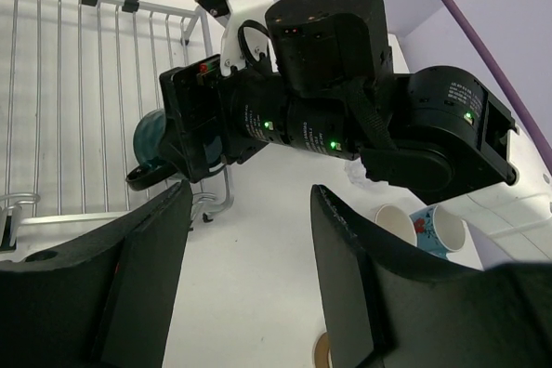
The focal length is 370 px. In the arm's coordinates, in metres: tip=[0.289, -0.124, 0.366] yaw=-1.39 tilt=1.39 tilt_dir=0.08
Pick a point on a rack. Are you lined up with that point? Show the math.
Rack: at (62, 108)
Going straight down, the gripper lands at: (113, 283)
Offset right in the image ≈ -0.106 m
Offset up in the image ≈ 0.206 m
Image right, in the arm's axes = (cos(yaw), sin(yaw)) = (cos(-1.39), sin(-1.39)) = (0.180, -0.984)
Image up, in the arm's axes = (-sin(yaw), cos(yaw)) = (0.984, 0.180)
Move = offset right × image right + offset up × image up = -0.106 × (0.180, -0.984) + 0.206 × (0.984, 0.180) = (0.184, 0.141) m
Target = tip + move = (0.289, -0.124) + (0.184, 0.141) = (0.473, 0.017) m
Distance to move = √(0.184² + 0.141²) = 0.232 m
Lined up (within 0.02 m)? 0.232 ≥ 0.02, so no
